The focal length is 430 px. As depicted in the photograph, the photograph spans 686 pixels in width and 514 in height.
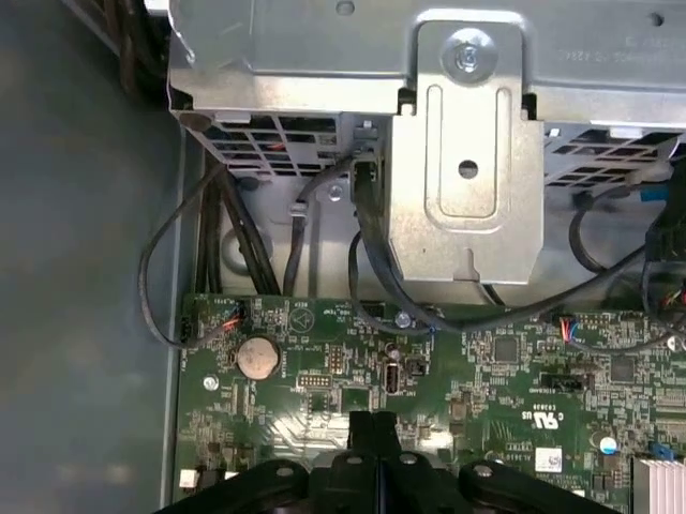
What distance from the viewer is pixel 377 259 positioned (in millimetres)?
145

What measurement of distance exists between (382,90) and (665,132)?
0.095 metres

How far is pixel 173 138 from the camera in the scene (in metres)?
0.201

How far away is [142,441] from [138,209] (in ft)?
0.326

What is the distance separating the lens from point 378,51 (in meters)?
0.136

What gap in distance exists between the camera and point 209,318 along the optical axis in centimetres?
21.3

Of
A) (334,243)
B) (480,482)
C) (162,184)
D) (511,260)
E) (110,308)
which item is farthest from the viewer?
(334,243)

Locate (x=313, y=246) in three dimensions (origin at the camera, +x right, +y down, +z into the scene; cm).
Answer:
(-1.4, -0.8, 22.9)

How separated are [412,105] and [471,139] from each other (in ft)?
0.072

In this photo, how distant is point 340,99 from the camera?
0.137 metres

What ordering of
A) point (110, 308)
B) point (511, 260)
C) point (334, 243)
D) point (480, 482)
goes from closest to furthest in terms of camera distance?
1. point (480, 482)
2. point (511, 260)
3. point (110, 308)
4. point (334, 243)

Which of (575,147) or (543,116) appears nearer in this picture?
(543,116)

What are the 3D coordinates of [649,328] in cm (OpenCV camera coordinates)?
(15.4, 3.3, 21.0)

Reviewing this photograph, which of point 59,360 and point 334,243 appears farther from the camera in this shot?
point 334,243

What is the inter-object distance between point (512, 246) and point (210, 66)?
0.112 meters

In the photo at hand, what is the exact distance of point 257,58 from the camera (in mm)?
136

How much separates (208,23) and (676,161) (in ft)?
0.601

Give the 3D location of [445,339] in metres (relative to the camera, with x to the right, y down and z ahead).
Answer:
(0.052, 0.039, 0.211)

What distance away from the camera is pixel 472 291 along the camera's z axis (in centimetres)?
22.5

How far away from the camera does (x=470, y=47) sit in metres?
0.135

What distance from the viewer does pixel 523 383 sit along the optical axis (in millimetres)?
210

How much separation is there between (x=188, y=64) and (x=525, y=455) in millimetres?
224

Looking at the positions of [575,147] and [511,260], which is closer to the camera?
[511,260]
